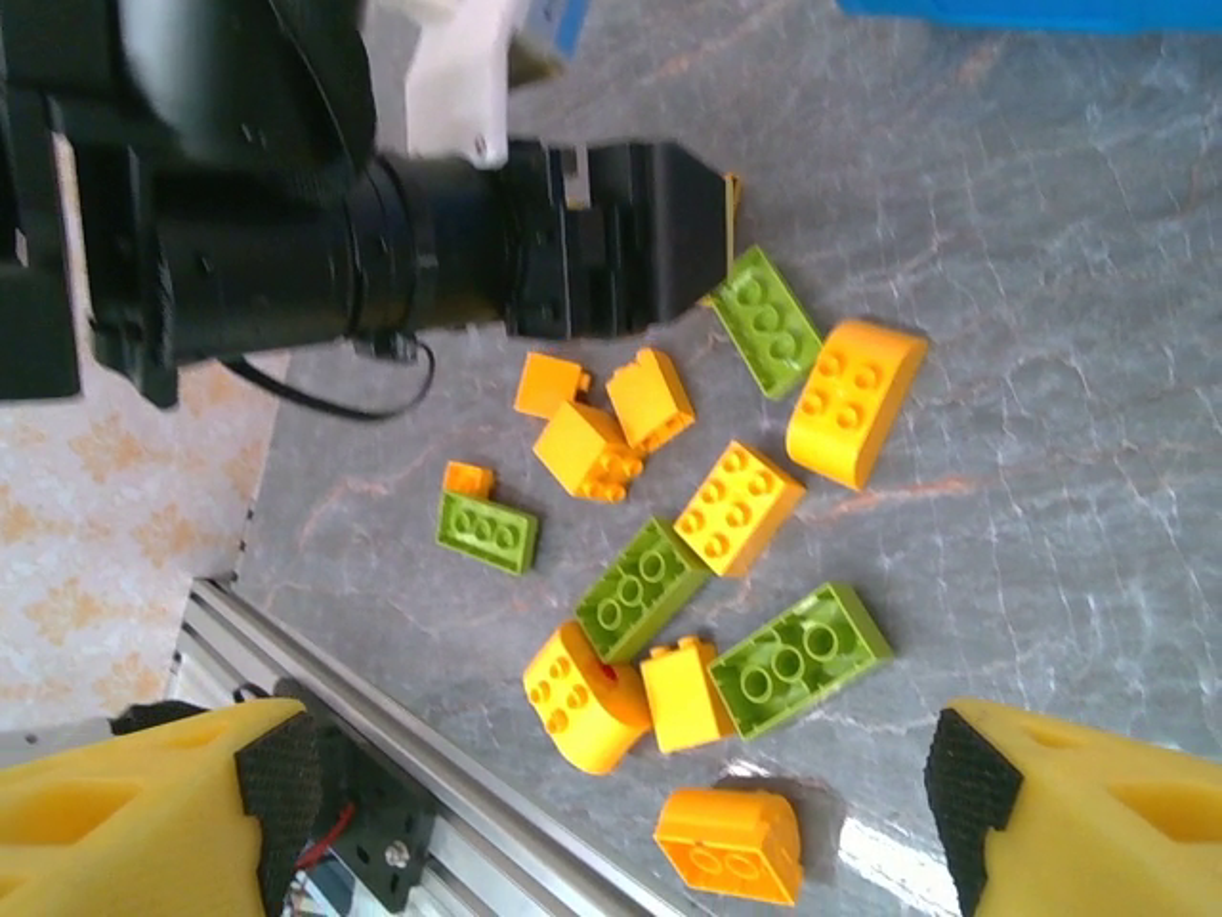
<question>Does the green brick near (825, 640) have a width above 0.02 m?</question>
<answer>yep</answer>
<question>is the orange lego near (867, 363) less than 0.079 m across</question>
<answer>yep</answer>
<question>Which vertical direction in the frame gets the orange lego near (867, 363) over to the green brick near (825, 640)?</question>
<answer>down</answer>
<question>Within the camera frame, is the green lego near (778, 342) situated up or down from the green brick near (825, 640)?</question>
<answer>up</answer>
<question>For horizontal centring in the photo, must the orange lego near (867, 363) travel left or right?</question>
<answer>left</answer>
